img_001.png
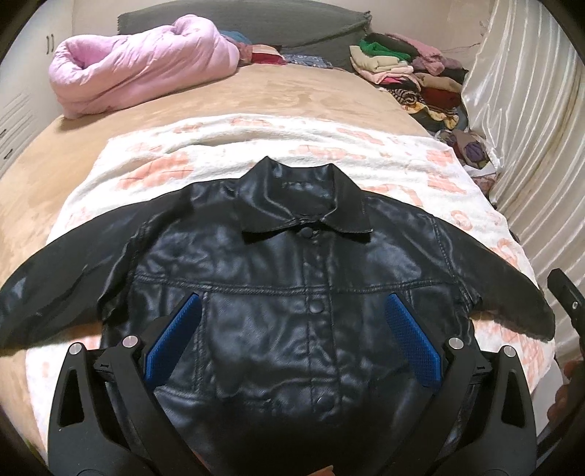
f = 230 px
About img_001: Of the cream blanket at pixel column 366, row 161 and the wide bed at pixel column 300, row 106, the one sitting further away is the wide bed.
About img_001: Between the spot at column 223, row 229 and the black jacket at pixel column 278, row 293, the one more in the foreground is the black jacket at pixel column 278, row 293.
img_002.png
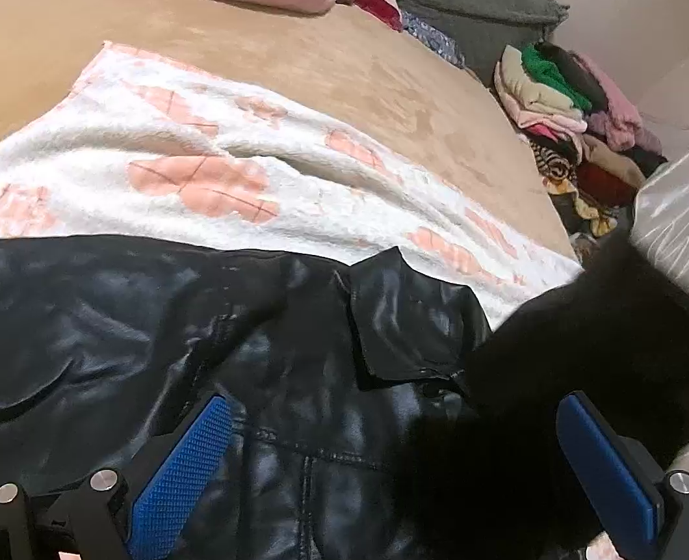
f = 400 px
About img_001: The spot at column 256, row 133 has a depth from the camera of 44 cm.
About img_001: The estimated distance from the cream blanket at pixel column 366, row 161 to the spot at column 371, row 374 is 40 cm.
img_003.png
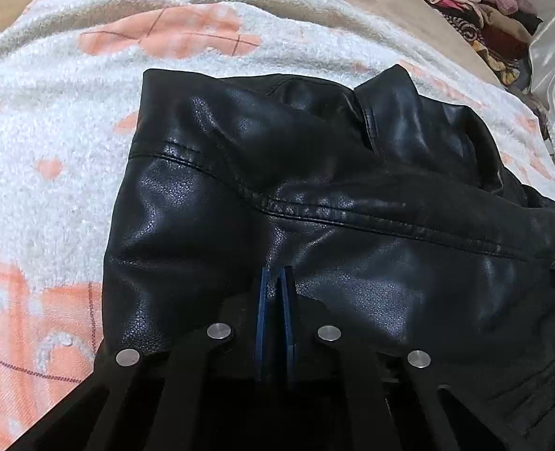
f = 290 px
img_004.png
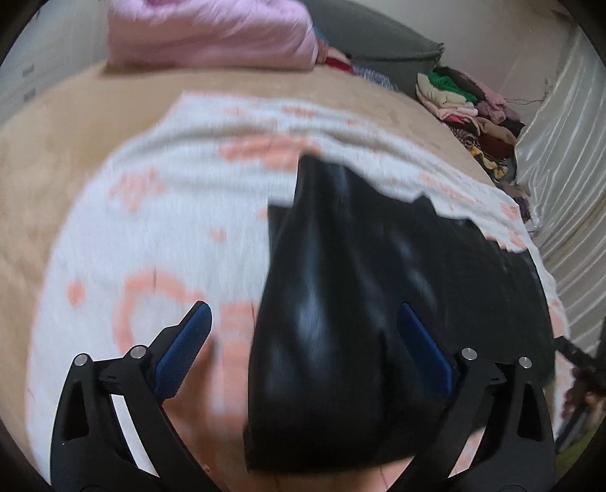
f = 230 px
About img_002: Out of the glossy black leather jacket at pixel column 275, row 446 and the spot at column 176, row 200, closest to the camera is the glossy black leather jacket at pixel column 275, row 446.
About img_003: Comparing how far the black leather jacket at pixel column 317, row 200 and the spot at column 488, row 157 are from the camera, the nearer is the black leather jacket at pixel column 317, row 200.
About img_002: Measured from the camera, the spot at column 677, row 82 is 164 cm away.
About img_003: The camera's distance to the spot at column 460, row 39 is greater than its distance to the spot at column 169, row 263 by 60 cm.
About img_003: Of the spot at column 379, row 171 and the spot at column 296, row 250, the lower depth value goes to the spot at column 296, row 250.
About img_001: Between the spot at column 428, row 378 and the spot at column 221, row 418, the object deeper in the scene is the spot at column 221, row 418.
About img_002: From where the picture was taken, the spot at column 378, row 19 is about 125 cm away.
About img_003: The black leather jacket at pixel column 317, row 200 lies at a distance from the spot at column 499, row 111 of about 54 cm.
